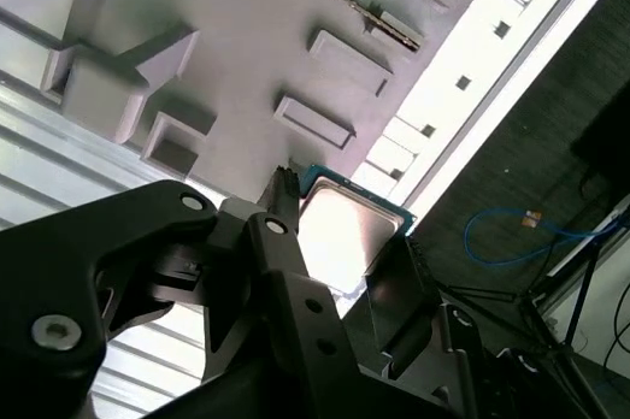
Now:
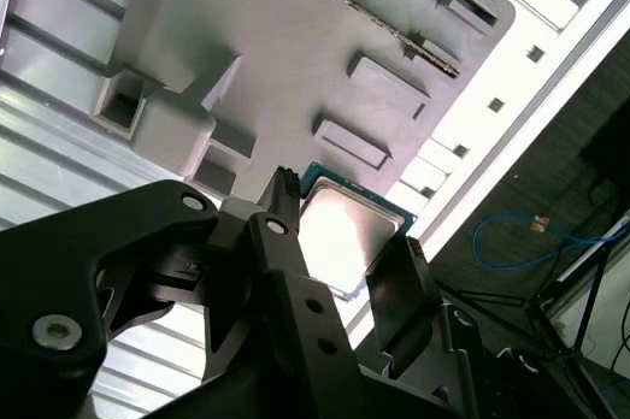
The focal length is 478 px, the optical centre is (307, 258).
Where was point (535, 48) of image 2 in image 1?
[501, 24]
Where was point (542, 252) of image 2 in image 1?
[534, 247]
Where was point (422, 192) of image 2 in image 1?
[391, 174]
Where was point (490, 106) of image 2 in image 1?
[458, 84]
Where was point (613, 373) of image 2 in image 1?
[606, 370]
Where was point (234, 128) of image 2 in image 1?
[193, 106]
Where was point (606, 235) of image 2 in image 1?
[596, 229]
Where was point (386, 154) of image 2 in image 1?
[349, 133]
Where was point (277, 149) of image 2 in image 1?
[239, 129]
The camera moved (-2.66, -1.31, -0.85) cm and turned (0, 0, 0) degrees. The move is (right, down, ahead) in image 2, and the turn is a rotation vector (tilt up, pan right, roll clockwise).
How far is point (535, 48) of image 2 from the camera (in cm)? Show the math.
In image 1: (501, 24)
Lens distortion: small
With the camera's turn undone = (501, 24) rotated by (0, 0, 0) degrees = (501, 24)
Disparity in x = 501 - 535 = -34 px
Pixels from centre = 501 - 307 = 194 px
Depth = (focal length * move right - pixels from centre * move ahead) / disparity = (478 * (-2.66) - 194 * (-0.85)) / (-34) = (-1271.48 - (-164.9)) / (-34) = -1106.58 / (-34) = 32.5 cm
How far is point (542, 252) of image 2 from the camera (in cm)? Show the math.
In image 1: (534, 247)
Lens distortion: small
With the camera's turn undone = (534, 247) rotated by (0, 0, 0) degrees = (534, 247)
Disparity in x = 534 - 542 = -8 px, too small to triangulate
Depth by eye: about 139.0 cm
